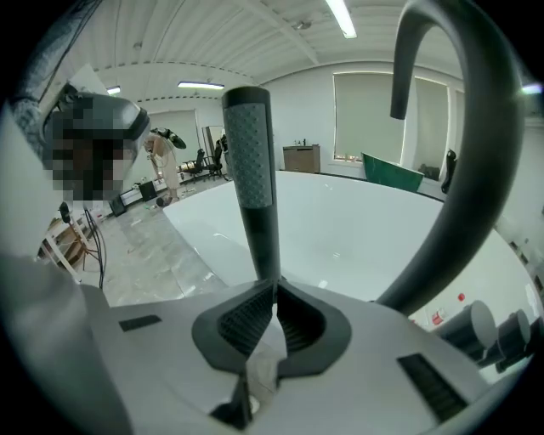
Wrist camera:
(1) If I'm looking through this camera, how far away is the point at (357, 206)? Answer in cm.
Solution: ~67.7 centimetres
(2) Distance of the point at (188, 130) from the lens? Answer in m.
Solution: ~3.535 metres
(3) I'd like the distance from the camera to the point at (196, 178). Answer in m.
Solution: ~4.047 metres
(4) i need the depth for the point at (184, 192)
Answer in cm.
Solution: ~299.6 centimetres
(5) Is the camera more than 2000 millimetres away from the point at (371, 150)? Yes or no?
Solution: yes
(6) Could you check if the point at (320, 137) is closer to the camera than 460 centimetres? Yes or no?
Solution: yes
